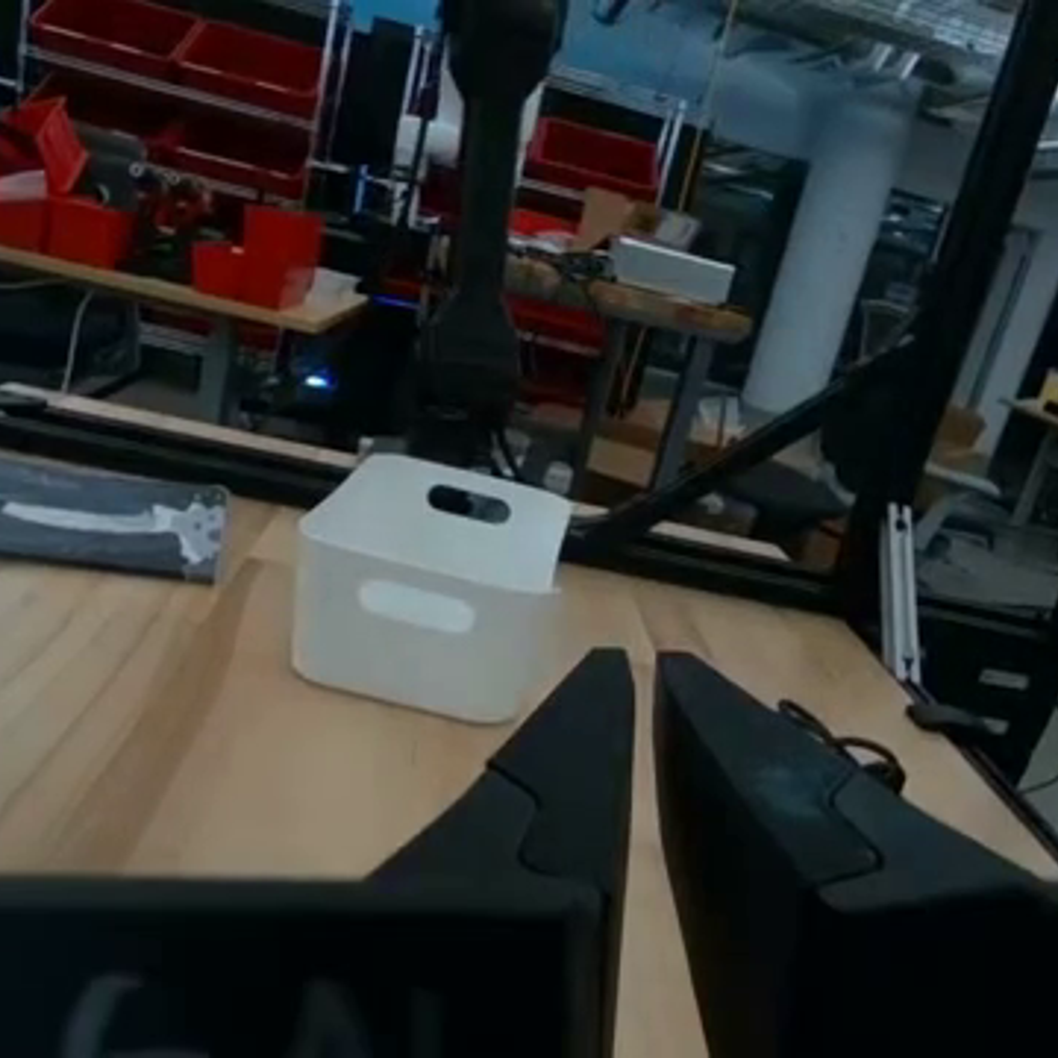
In reality, the white bin @ (x=427, y=583) is 0.135 m wide.
